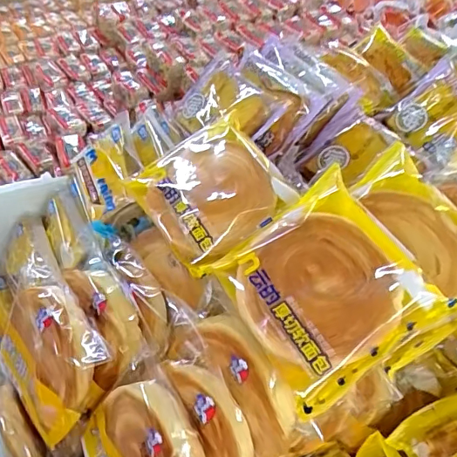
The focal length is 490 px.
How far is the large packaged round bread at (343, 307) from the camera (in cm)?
40.8
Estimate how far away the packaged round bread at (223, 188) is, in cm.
49.1
